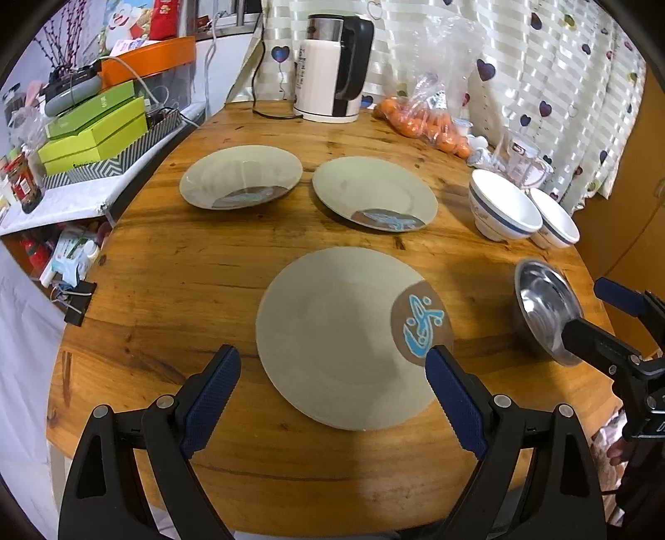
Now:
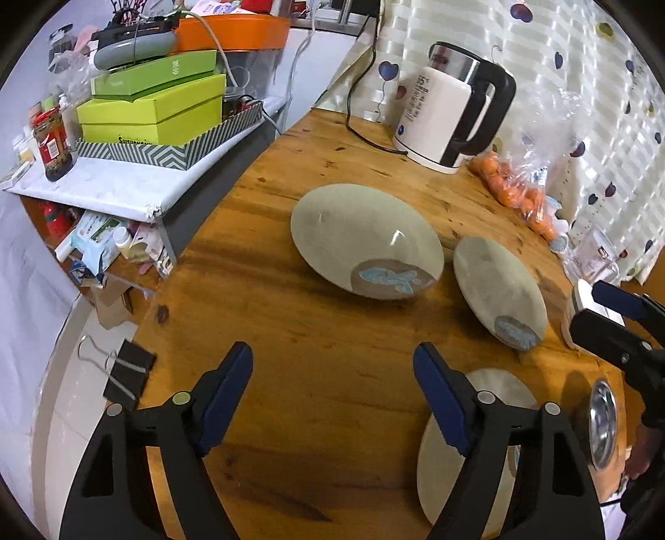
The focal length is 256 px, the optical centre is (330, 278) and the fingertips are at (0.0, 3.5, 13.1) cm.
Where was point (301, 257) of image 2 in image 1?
[185, 201]
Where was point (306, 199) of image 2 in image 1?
[193, 166]
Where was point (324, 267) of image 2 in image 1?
[201, 202]
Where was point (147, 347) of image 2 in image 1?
[91, 280]
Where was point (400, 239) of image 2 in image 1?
[262, 172]
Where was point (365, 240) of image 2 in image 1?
[236, 180]
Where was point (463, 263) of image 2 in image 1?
[324, 176]
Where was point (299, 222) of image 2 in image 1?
[186, 181]
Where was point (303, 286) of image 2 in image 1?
[189, 219]
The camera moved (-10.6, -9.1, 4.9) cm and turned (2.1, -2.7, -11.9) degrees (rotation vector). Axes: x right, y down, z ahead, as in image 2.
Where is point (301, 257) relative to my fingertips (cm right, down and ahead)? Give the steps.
Same point in image 1: (185, 201)
Lens distortion: too large to triangulate
Depth ≈ 22.1 cm
Right of the camera = (x - centre x) * depth / focal length = (301 - 330) * 22.1 / 256 = -2.5 cm
Down from the camera = (y - centre y) * depth / focal length = (257 - 278) * 22.1 / 256 = -1.8 cm
From the fingertips = (right, down, depth) - fingertips = (-2.5, -1.8, 22.1) - (0.0, 3.5, 13.1) = (-2.5, -5.3, 9.0) cm
Between the fingers? no
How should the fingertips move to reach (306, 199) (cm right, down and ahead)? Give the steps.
Same point in image 1: (193, 166)
Lens distortion: too large to triangulate
Depth ≈ 24.1 cm
Right of the camera ≈ -2.4 cm
Down from the camera ≈ -7.7 cm
From the fingertips = (right, down, depth) - fingertips = (-2.4, -7.7, 24.1) - (0.0, 3.5, 13.1) = (-2.4, -11.2, 11.0) cm
Between the fingers? no
